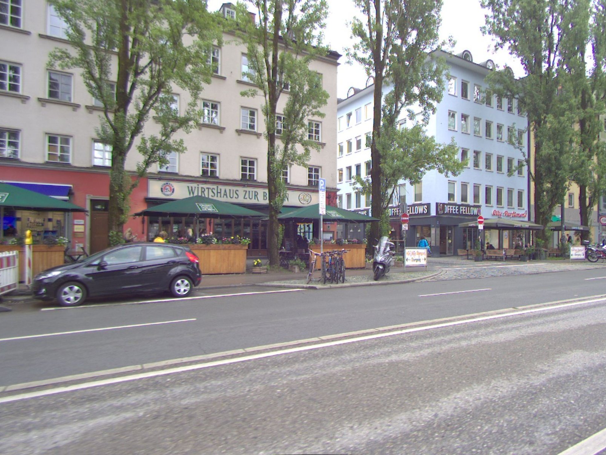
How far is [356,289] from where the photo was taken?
10907 millimetres

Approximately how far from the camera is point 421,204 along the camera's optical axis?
31681 millimetres

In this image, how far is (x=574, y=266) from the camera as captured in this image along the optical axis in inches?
729

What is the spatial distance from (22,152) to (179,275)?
1317 centimetres

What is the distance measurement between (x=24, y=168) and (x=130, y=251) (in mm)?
12016

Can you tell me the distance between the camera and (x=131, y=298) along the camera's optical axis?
9.51 meters

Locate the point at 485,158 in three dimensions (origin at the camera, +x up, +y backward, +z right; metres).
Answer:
(6.70, -37.17, 18.48)

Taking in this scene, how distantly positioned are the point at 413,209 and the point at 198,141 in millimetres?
19383

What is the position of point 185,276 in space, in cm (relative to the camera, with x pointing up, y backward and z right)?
(-130, -1029, -320)

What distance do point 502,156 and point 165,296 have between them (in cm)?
3515

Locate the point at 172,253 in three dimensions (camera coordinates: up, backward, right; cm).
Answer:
(-69, -1018, -352)

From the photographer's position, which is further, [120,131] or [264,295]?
[120,131]

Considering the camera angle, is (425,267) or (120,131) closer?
(120,131)

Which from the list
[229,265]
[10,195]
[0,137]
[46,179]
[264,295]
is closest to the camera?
[264,295]

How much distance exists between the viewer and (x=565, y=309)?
6.79 metres

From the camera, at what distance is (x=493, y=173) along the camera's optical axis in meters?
34.6

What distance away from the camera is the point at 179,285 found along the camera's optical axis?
32.9 ft

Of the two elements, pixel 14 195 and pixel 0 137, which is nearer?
pixel 14 195

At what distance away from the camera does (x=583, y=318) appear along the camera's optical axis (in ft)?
19.7

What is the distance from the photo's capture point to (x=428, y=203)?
31128mm

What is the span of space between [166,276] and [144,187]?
467 inches

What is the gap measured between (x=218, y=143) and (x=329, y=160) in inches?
307

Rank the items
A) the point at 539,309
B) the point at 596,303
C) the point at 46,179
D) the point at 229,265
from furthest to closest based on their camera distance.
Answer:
the point at 46,179
the point at 229,265
the point at 596,303
the point at 539,309
